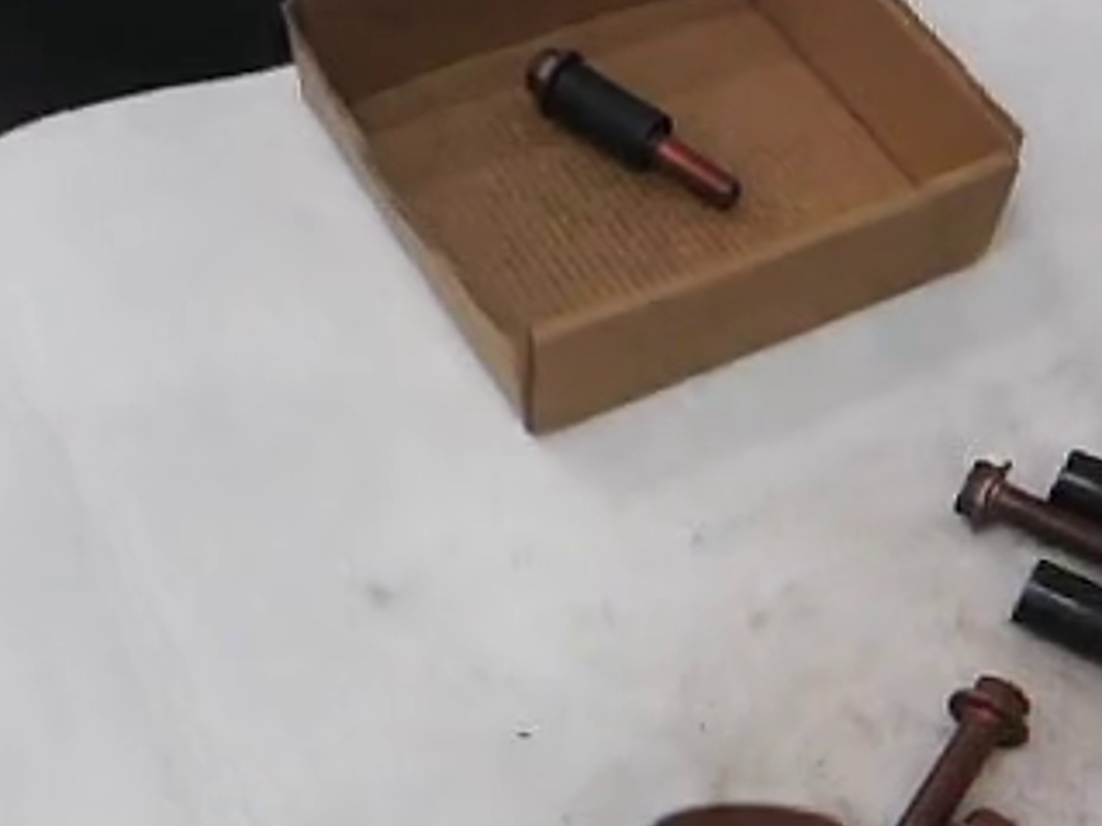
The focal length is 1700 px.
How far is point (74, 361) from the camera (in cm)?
46.1
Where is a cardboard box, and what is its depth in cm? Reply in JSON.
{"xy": [775, 288], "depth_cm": 45.7}
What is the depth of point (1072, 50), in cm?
56.3
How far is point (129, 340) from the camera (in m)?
0.466
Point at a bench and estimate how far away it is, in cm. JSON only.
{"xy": [122, 727], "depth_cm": 39.9}
